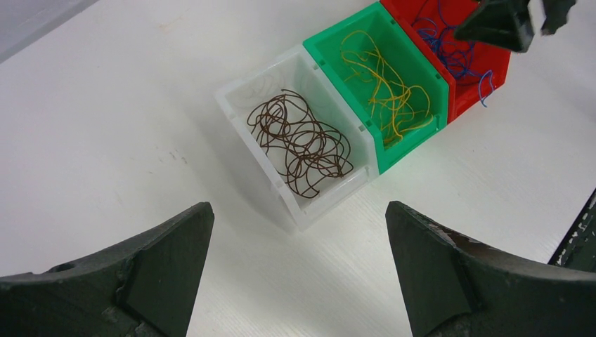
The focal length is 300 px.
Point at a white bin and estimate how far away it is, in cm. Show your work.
Location: (292, 73)
Endpoints: (255, 72), (346, 197)
Size in the image = sqrt((346 - 255)^2 + (197 - 72)^2) = 155 px
Physical size: about 18.0 cm
Distance from the camera = focal length * physical size / size in the image = 300 * 18.0 / 155 = 34.8 cm
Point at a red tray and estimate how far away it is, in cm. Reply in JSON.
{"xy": [491, 56], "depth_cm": 41.4}
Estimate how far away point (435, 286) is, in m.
0.095
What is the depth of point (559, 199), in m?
0.433
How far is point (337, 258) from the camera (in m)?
0.377
